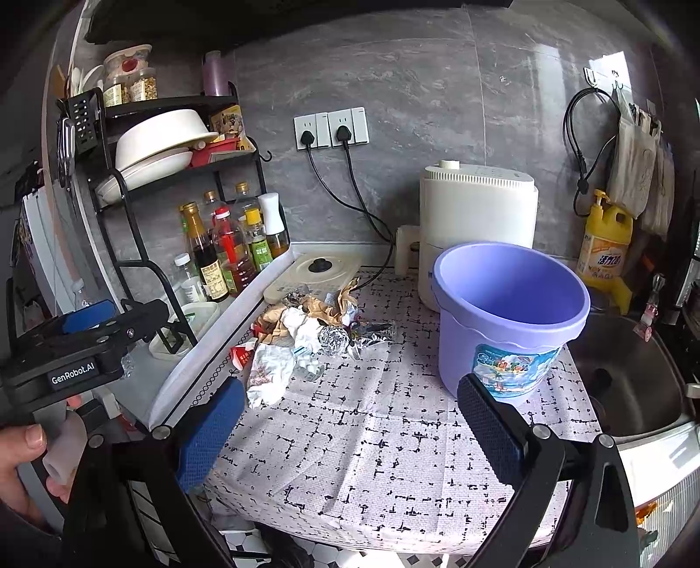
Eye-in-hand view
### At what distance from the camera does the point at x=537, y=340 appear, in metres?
0.190

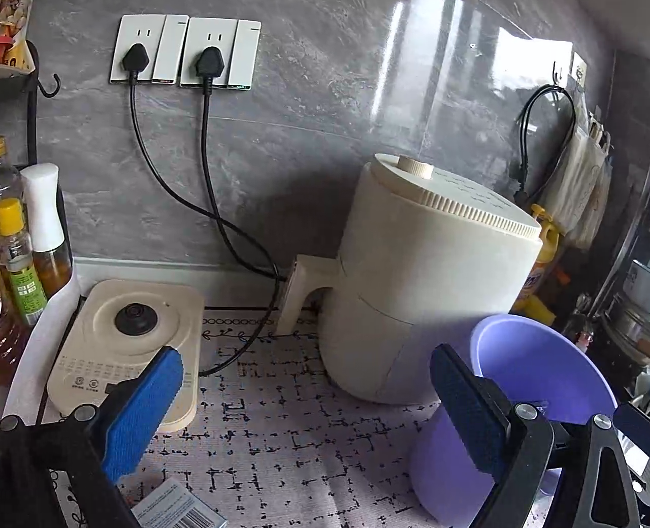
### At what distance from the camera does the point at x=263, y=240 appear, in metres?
0.440

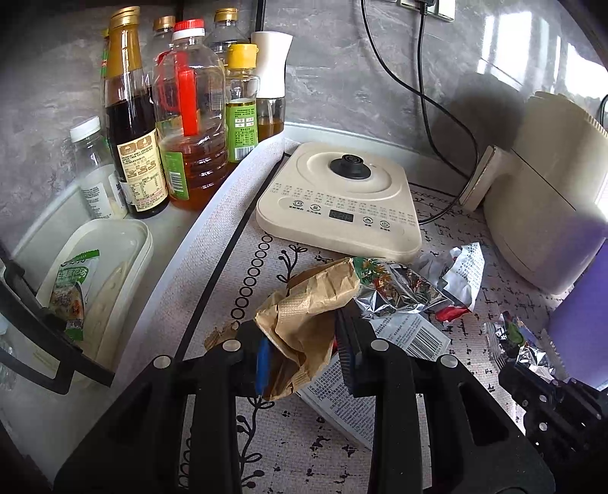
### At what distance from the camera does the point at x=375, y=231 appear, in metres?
0.215

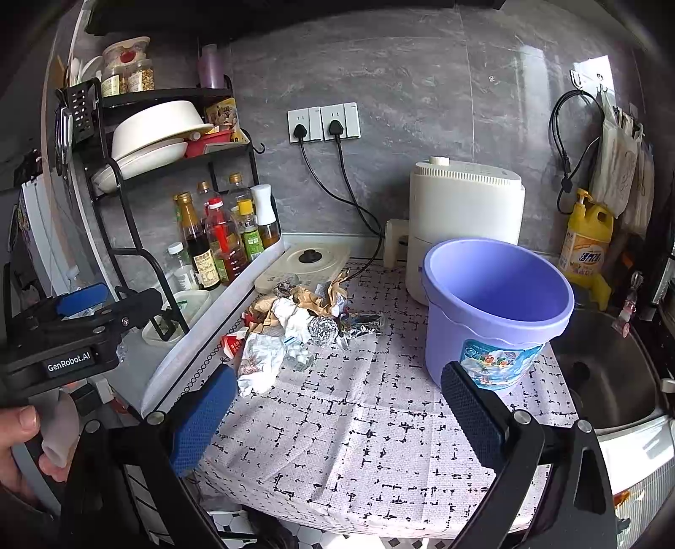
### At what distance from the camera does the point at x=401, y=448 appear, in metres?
0.259

